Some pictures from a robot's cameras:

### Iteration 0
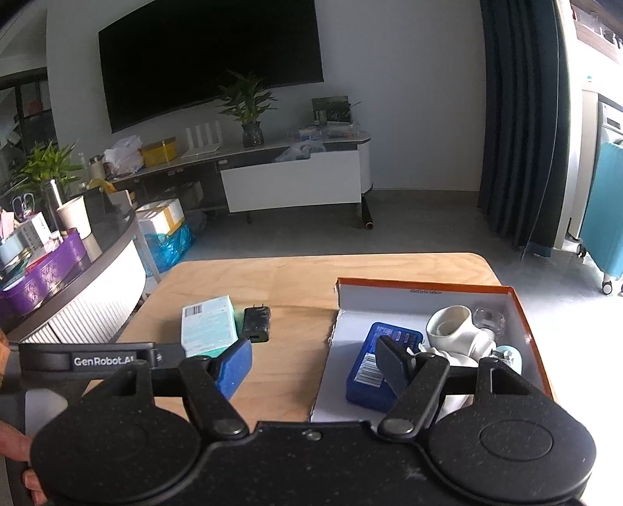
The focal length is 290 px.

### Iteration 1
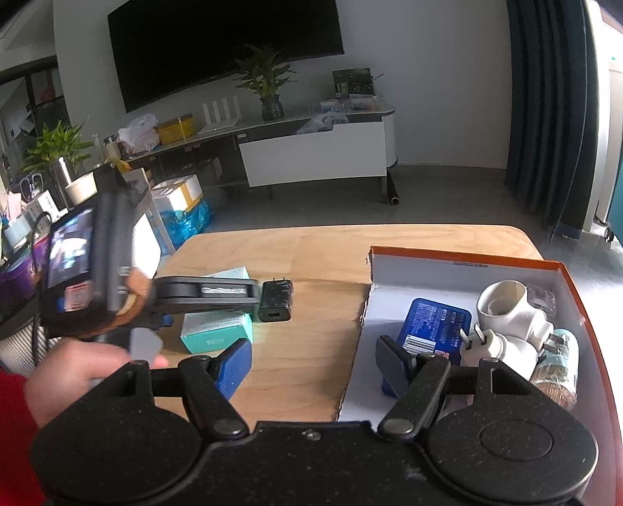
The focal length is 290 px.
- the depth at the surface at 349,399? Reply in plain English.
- Maybe 22.0 cm.
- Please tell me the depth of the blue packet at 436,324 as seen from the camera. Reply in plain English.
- About 22.4 cm from the camera.
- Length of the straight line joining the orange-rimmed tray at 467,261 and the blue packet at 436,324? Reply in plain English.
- Around 8.9 cm, point to point.
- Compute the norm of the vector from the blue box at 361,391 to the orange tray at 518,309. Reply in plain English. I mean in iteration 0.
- I'd say 20.4 cm.
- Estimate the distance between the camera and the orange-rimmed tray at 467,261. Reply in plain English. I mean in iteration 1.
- The camera is 26.9 cm from the orange-rimmed tray at 467,261.
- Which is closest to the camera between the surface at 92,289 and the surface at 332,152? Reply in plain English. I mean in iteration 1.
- The surface at 92,289, it seems.
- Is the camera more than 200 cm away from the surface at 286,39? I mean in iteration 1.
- no
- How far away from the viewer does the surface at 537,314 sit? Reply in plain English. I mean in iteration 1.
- The surface at 537,314 sits about 18.1 cm away.
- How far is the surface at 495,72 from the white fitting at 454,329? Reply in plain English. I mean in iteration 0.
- Approximately 140.6 cm.
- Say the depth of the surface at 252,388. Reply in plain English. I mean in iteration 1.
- About 24.2 cm from the camera.
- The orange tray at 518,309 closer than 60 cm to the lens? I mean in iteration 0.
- yes
